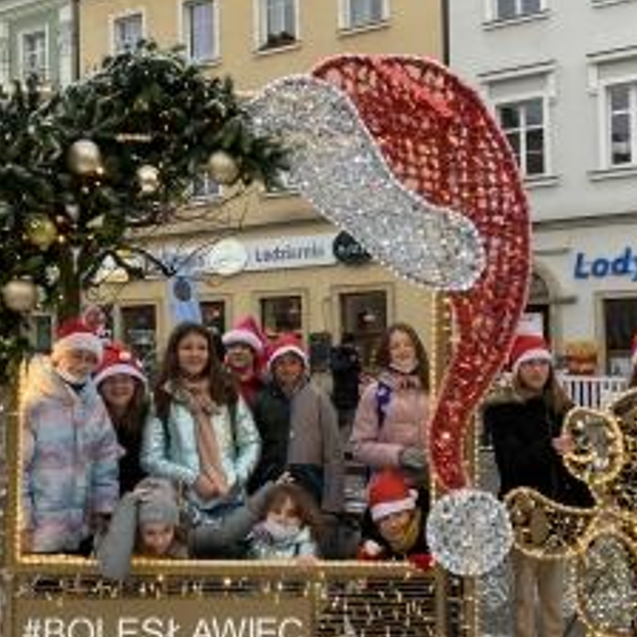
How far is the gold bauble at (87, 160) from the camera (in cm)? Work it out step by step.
Edges: (85, 138), (85, 176)
Real size ≈ 14.8 cm
Size in the image = 176 - 138 = 38 px
Focal length ≈ 1200 px
Depth = focal length · real size / size in the image = 1200 · 14.8 / 38 = 467.4 cm
